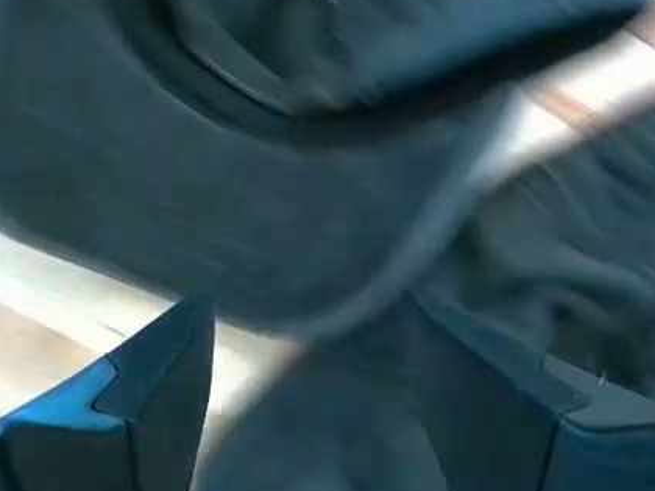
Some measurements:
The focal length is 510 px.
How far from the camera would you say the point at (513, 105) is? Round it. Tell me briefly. The point at (513, 105) sits 9 inches from the camera.
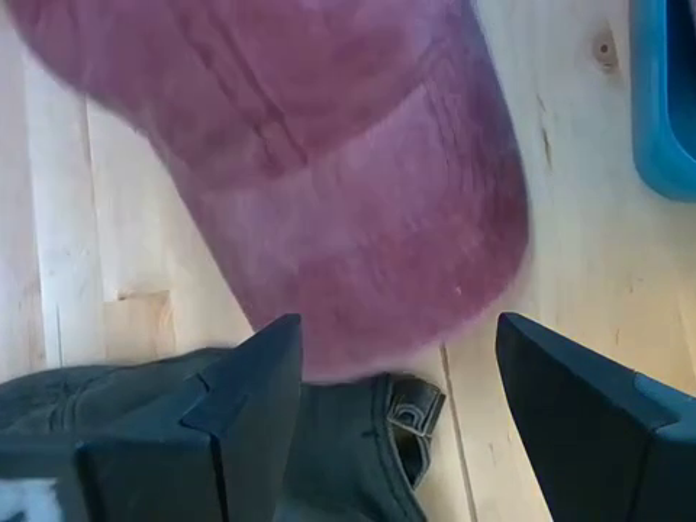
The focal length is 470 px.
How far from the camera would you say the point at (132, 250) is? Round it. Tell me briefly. The point at (132, 250) sits 10 inches from the camera.
